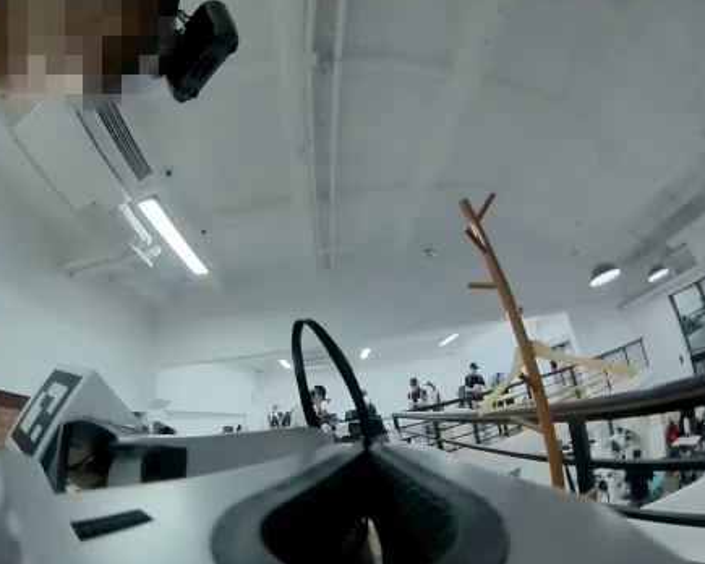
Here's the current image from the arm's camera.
| viewer distance to the wooden coat rack at pixel x=521, y=333 | 0.50 metres |
| pixel x=409, y=221 observed depth | 3.27 metres |
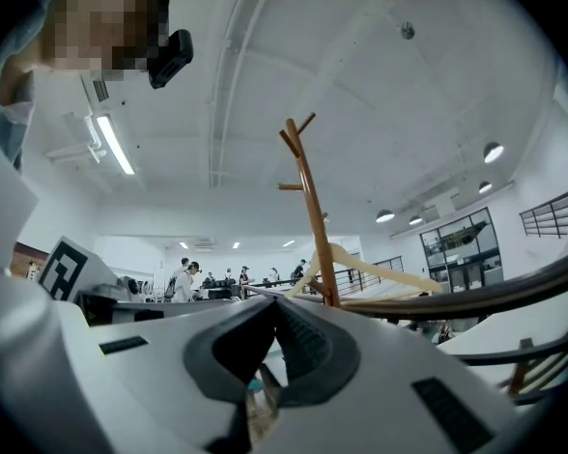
| viewer distance to the rack at pixel x=314, y=209 | 0.35 metres |
| pixel x=211, y=189 observed depth | 3.11 metres |
